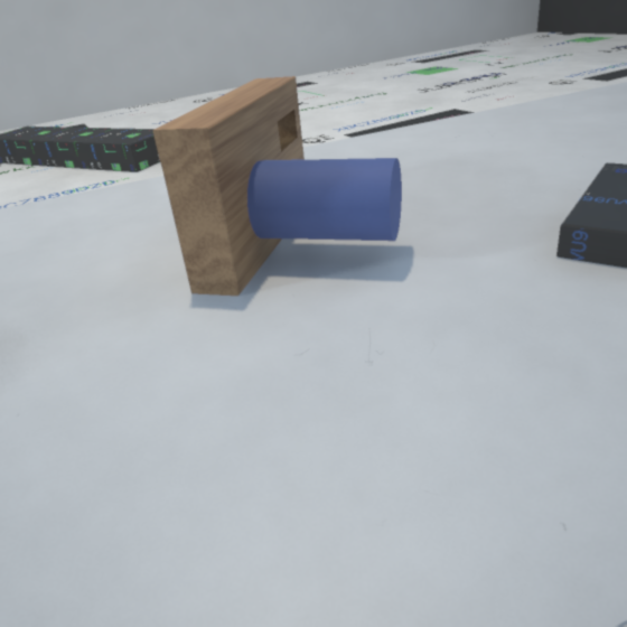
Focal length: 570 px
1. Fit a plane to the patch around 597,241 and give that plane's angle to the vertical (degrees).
0 degrees.
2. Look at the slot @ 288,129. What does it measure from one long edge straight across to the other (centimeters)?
1.4 centimeters.
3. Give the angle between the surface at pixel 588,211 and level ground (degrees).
0 degrees.
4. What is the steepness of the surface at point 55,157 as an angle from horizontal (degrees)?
90 degrees.
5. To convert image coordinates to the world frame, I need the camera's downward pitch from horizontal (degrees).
30 degrees.
